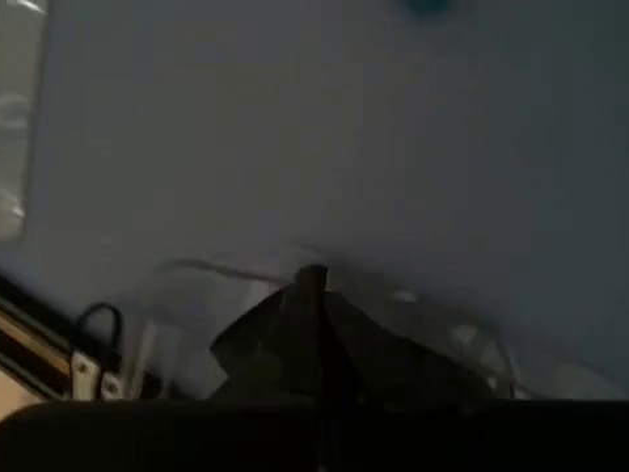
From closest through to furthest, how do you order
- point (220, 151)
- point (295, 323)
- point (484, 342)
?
point (295, 323) → point (484, 342) → point (220, 151)

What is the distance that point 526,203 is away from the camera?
0.229m

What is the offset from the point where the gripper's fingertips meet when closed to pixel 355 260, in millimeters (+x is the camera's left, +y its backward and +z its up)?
(-23, -152, 5)

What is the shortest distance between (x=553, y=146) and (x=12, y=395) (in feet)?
1.554

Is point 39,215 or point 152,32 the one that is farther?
point 39,215

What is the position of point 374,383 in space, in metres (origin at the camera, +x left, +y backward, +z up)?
(-0.009, -0.064, -0.022)

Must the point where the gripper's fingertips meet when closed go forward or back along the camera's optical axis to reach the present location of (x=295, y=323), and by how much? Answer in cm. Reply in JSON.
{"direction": "back", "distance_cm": 2.4}

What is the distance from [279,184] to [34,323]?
25.6 cm

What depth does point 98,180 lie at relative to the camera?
312 mm

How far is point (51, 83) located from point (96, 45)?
0.172ft

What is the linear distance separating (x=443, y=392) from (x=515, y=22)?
21.6 cm

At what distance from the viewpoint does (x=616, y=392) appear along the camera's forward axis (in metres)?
0.230

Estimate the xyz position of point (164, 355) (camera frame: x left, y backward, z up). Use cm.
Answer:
(11.7, -32.1, -9.3)

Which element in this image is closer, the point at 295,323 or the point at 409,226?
the point at 295,323

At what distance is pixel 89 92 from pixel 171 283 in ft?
0.506

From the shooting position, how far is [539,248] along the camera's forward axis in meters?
0.231

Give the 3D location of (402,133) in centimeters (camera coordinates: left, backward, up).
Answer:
(-4.9, -24.2, 5.7)

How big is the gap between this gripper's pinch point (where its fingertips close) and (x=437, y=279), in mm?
155

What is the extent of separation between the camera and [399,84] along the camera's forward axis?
0.238 m

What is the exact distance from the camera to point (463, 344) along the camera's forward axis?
0.813 feet

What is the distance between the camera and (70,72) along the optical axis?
0.304 meters

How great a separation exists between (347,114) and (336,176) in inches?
1.42

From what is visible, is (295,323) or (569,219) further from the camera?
(569,219)

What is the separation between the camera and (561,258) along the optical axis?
0.229m

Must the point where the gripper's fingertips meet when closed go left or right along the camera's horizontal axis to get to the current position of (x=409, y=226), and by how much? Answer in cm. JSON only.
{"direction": "right", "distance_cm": 5.2}

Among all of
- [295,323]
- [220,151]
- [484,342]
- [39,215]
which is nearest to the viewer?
[295,323]

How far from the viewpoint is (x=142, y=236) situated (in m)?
0.309
